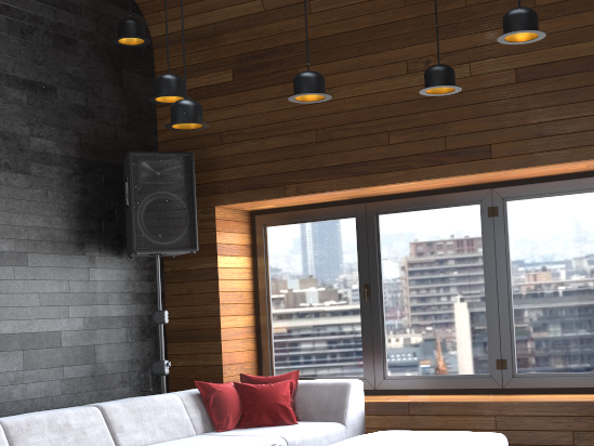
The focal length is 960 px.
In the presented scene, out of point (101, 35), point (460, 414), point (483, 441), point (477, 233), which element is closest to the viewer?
point (483, 441)

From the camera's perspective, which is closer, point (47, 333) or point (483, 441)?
point (483, 441)

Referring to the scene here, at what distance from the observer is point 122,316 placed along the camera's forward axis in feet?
22.5

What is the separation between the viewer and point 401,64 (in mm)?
6340

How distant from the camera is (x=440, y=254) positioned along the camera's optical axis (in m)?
6.62

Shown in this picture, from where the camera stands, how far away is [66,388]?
6319 mm

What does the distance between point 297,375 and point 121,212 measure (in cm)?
175

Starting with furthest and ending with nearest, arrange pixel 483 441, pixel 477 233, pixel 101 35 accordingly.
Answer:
pixel 101 35, pixel 477 233, pixel 483 441

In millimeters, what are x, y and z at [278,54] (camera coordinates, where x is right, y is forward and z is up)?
(-125, 6851, 1178)

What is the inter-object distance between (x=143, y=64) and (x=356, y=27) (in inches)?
68.5

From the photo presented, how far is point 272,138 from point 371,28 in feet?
3.39

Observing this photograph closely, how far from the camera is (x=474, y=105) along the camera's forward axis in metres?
6.05

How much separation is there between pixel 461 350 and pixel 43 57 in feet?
11.1

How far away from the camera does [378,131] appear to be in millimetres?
6398

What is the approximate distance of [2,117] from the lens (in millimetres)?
6116

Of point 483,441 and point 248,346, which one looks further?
point 248,346

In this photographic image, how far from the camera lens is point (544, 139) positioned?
5.80 meters

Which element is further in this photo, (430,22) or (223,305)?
(223,305)

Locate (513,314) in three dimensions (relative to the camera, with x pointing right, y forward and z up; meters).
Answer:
(1.44, 6.31, -0.61)

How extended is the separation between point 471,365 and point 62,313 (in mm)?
2751

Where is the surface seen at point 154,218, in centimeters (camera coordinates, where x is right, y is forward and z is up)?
(-96, 657, 3)

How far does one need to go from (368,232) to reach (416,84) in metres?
1.18

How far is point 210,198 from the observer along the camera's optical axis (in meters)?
7.09
